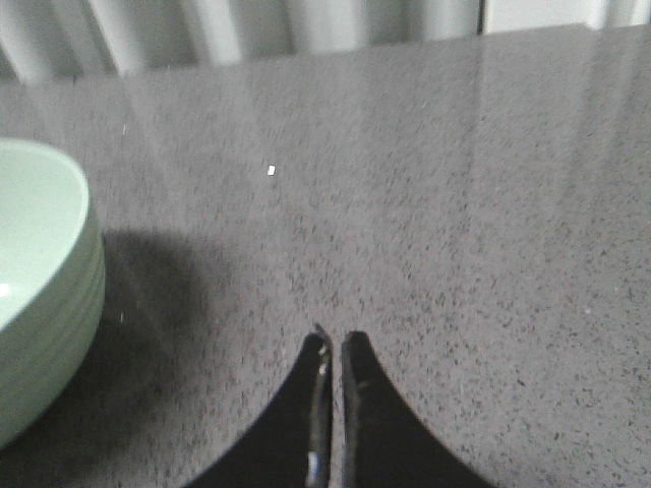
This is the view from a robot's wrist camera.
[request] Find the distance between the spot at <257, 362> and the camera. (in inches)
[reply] ~10.6 inches
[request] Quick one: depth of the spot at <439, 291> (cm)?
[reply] ~29.4 centimeters
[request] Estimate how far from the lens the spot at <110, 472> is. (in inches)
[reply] ~9.0 inches
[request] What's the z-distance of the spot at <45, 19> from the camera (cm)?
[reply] ~60.2 centimeters
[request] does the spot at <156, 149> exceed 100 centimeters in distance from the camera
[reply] nope
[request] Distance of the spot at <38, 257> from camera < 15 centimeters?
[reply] nope
